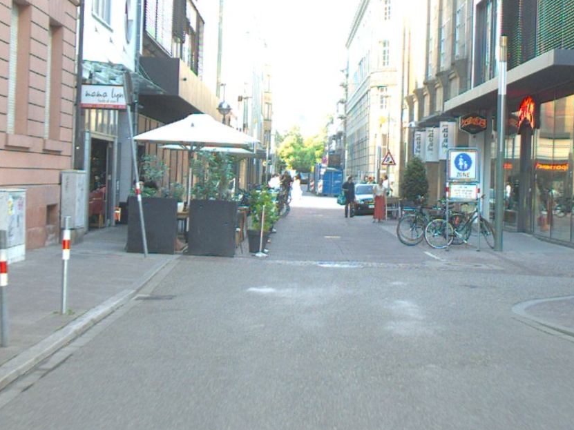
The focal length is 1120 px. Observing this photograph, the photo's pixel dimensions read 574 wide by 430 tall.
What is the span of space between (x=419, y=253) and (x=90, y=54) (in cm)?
838

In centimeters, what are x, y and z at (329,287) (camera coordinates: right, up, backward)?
(61, -98, -1594)

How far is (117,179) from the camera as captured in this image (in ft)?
94.9

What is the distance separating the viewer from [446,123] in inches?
1716

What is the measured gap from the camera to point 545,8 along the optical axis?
95.0ft

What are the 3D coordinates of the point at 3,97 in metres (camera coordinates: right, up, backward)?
(-4.44, 1.75, -17.33)

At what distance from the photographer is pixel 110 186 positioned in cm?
2864

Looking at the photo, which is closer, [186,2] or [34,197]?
[34,197]

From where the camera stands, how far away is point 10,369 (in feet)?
28.4

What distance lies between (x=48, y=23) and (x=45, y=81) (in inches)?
40.8

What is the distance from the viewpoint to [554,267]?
69.4ft

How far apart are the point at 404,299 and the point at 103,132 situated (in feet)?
46.3

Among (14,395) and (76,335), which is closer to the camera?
(14,395)

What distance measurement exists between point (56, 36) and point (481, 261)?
9.32 metres

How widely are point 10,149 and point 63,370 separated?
31.1 ft

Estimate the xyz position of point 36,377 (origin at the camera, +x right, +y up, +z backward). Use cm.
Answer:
(-196, -121, -875)

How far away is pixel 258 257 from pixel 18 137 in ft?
17.8

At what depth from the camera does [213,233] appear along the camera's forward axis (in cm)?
2068

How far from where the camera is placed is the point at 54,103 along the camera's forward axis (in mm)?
21854

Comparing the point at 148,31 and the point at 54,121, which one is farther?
the point at 148,31

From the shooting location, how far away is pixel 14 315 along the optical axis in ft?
38.0

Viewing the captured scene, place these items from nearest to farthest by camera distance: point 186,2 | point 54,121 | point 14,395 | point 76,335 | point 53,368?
point 14,395, point 53,368, point 76,335, point 54,121, point 186,2

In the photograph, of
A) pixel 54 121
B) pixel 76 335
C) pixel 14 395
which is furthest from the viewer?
pixel 54 121
